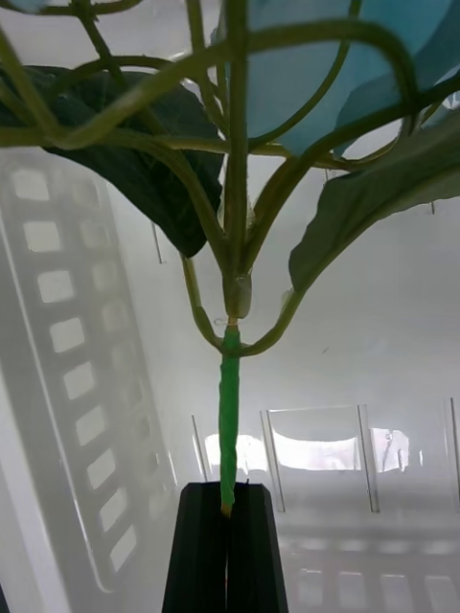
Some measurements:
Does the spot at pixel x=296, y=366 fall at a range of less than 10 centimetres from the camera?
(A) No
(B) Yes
A
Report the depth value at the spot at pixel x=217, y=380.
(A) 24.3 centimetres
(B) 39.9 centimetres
A
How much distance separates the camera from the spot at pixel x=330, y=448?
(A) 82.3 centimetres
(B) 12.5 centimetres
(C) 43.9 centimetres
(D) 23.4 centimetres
D
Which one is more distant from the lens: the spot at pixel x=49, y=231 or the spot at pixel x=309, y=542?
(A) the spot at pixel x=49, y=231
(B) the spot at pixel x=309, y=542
B
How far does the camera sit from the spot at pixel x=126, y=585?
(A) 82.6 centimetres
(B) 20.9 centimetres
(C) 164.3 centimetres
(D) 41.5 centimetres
B
